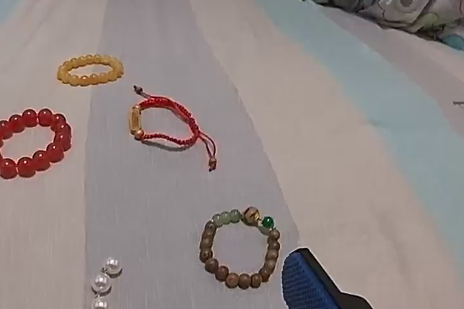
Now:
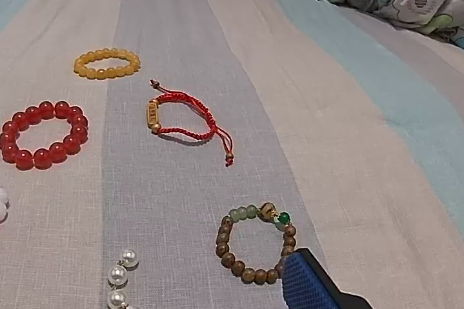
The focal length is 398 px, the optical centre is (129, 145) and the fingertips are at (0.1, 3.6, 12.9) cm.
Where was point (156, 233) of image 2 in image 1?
[139, 240]
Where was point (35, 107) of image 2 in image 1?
[18, 115]
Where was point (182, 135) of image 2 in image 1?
[165, 140]
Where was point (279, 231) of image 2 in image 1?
[263, 235]
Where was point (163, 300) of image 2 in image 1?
[146, 306]
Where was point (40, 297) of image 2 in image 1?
[26, 305]
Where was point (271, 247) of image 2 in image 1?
[255, 251]
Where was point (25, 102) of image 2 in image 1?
[9, 110]
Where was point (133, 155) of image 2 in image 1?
[116, 162]
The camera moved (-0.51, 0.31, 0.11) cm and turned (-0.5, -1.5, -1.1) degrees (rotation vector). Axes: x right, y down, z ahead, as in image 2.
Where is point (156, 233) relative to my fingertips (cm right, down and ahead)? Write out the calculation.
Match in image 1: (139, 240)
Lens distortion: small
Without the rotation = (139, 240) rotated by (0.5, 1.5, 1.1) degrees = (148, 237)
Disparity in x = 148 - 156 = -8 px, too small to triangulate
Depth ~ 24.9 cm
Right of the camera = (x - centre x) * depth / focal length = (156 - 129) * 24.9 / 398 = 1.7 cm
Down from the camera = (y - centre y) * depth / focal length = (233 - 145) * 24.9 / 398 = 5.5 cm
From the fingertips = (right, down, depth) - fingertips = (1.7, 5.5, 24.9) - (0.1, 3.6, 12.9) = (1.6, 1.9, 12.0) cm
Would the fingertips close on that exact spot? no
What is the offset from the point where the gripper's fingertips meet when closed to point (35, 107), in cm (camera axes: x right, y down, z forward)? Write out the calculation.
Match in image 1: (18, 115)
Lens distortion: small
Without the rotation = (18, 115) rotated by (0.5, 1.5, 1.1) degrees = (30, 110)
Disparity in x = 30 - 35 = -5 px, too small to triangulate
Depth ~ 33.2 cm
Right of the camera ~ -8.0 cm
Down from the camera ~ -3.2 cm
From the fingertips = (right, down, depth) - fingertips = (-8.0, -3.2, 33.2) - (0.1, 3.6, 12.9) = (-8.1, -6.8, 20.3) cm
Would the fingertips close on that exact spot? no
